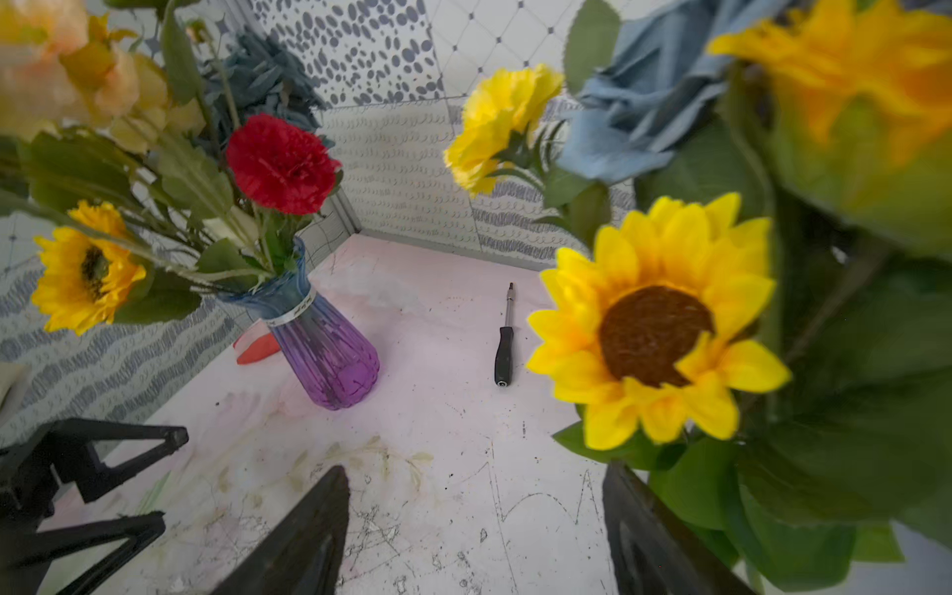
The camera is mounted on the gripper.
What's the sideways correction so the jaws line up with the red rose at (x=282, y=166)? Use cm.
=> Left: 13.5 centimetres
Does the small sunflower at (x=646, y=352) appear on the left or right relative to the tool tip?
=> Right
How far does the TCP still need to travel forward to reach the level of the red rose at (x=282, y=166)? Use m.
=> 0.183 metres
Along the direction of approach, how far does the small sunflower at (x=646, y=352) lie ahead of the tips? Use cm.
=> 2.1 centimetres
